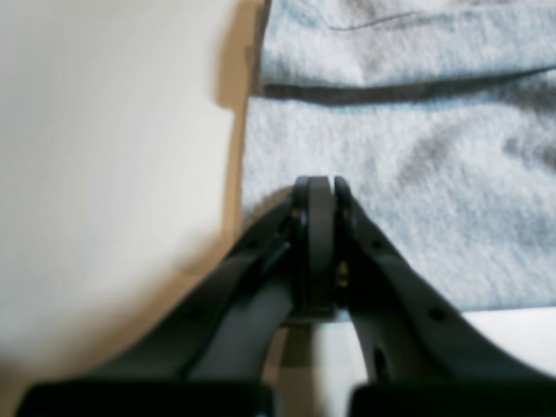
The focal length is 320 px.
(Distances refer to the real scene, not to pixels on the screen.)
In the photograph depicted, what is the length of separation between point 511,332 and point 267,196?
0.105m

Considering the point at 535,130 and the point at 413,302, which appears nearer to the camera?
the point at 413,302

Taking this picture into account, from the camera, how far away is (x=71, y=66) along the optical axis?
0.166 metres

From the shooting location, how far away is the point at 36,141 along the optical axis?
154 mm

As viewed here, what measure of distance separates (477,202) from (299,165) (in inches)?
2.86

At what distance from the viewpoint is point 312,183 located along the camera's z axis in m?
0.113

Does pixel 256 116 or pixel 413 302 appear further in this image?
pixel 256 116

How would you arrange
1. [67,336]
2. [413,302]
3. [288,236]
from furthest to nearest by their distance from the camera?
[67,336], [288,236], [413,302]

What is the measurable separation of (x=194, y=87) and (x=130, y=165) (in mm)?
46

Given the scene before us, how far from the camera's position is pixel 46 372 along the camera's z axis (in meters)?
0.124

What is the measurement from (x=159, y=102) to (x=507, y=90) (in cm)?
15.9

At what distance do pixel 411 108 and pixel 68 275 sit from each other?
0.159 metres

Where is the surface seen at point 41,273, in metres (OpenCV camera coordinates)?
(-0.092, 0.026, 0.135)

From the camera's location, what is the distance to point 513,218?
0.112 m

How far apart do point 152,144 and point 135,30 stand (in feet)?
0.219

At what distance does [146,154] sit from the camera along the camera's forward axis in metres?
0.144

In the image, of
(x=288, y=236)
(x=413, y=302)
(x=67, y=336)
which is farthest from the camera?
(x=67, y=336)

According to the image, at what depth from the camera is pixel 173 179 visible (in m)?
0.140

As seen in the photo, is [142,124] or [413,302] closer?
[413,302]

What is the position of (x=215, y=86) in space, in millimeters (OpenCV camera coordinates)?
(-29, -57, 153)

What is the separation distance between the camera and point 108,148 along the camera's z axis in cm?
14.8

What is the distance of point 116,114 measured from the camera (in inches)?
6.02

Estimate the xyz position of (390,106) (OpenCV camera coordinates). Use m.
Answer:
(0.051, -0.046, 0.138)
